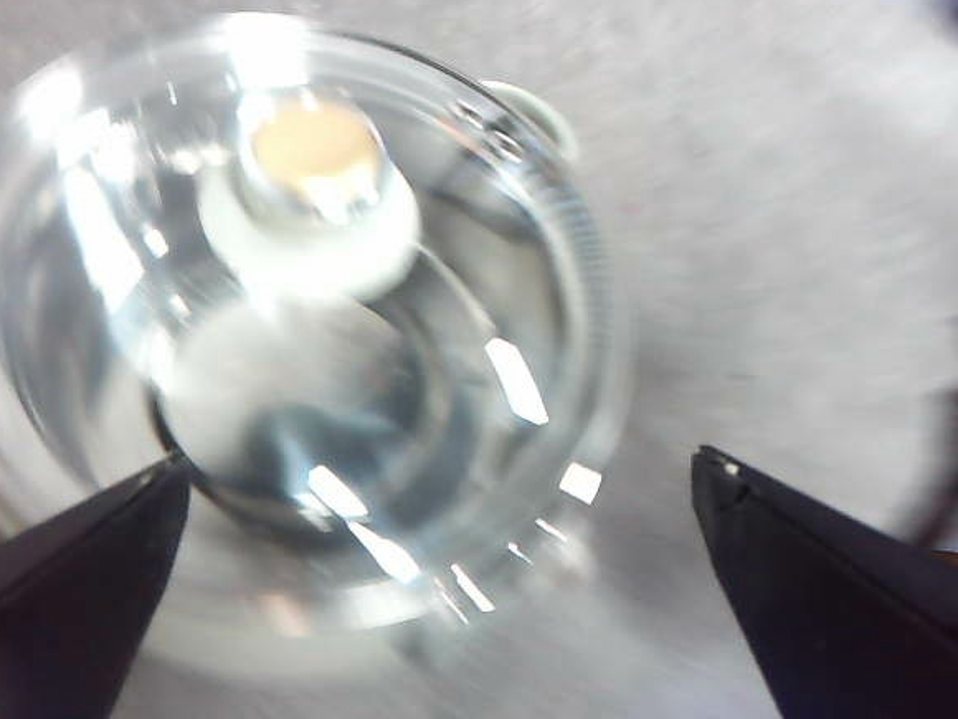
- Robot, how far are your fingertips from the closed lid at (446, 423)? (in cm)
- 23.7 centimeters
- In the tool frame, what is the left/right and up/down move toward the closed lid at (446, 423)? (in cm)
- 0.2 centimeters to the right, then 10.4 centimeters down
